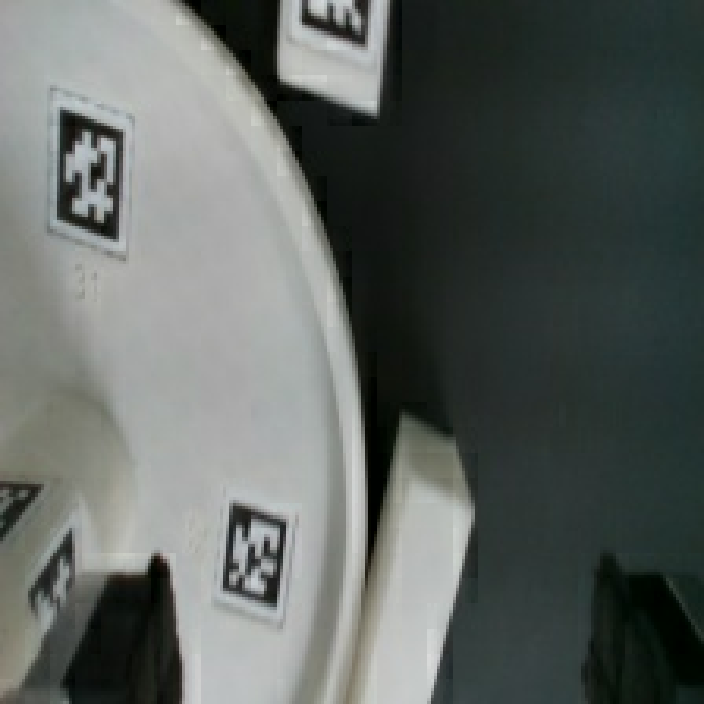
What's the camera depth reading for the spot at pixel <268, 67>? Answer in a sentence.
From where the picture was taken, the spot at pixel <268, 67> is about 0.161 metres away.
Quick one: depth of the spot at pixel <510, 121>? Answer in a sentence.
Seen from the camera, the spot at pixel <510, 121> lies at a depth of 0.165 metres.
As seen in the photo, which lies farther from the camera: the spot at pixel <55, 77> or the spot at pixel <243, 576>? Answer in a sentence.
Between the spot at pixel <55, 77> and the spot at pixel <243, 576>, the object deeper in the scene is the spot at pixel <243, 576>.
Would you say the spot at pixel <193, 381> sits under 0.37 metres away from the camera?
yes
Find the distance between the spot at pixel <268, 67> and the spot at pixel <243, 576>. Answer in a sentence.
Measured point to point, the spot at pixel <268, 67> and the spot at pixel <243, 576> are 0.101 metres apart.
